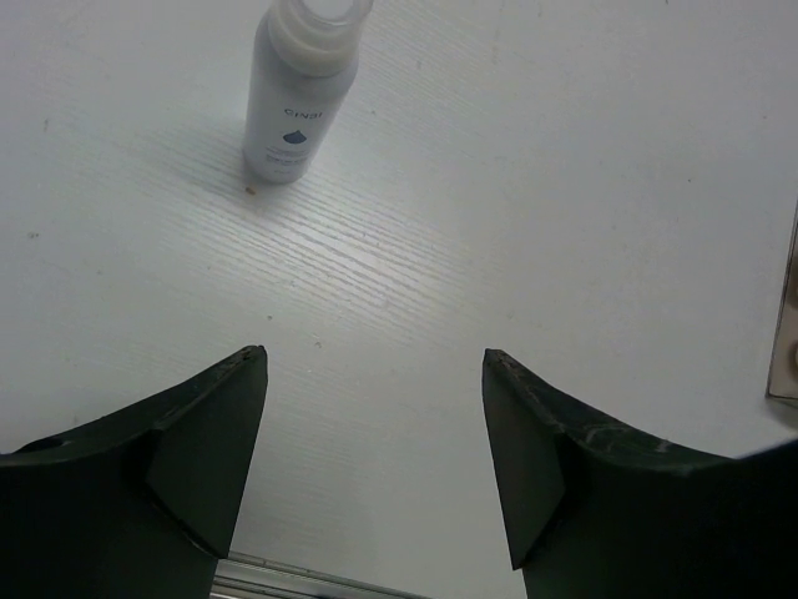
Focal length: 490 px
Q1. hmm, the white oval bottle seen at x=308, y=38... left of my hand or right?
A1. left

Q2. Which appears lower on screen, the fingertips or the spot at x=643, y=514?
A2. the spot at x=643, y=514

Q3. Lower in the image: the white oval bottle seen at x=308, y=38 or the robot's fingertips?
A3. the robot's fingertips

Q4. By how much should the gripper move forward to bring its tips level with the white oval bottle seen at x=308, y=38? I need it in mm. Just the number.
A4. 100

